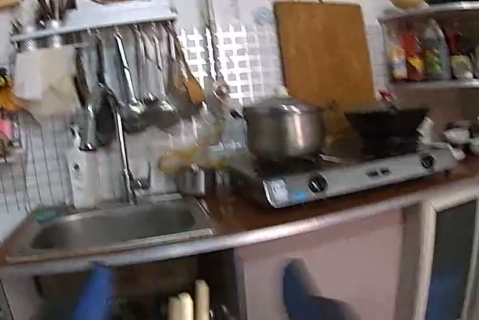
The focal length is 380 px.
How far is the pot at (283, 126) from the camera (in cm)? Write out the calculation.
True span ≈ 22.9 cm
Edge pixels: (246, 134), (322, 123)
Span in the image = √((322 - 246)² + (134 - 123)²) = 77 px
Distance = focal length × true span / span in the image = 380 × 22.9 / 77 = 113.0 cm
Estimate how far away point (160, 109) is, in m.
1.264
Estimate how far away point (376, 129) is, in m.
1.119
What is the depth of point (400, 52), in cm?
144.5
